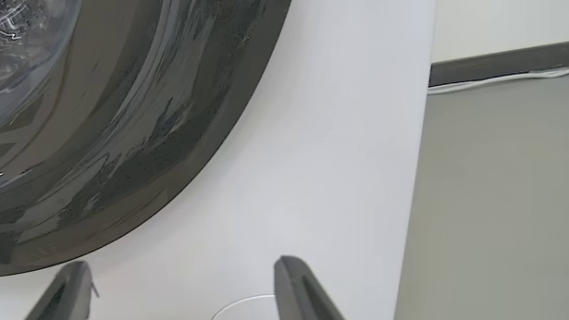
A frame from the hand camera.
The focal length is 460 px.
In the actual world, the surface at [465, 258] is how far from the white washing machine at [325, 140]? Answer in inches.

Around 14.3 in.

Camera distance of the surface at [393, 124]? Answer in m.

0.315 m.

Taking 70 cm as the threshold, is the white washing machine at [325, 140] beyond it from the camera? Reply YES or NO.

NO

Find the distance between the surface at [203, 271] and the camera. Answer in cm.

I'd say 36.6 cm.

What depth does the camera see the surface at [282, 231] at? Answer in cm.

Depth: 35.4 cm.

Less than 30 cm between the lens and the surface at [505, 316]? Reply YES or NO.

NO

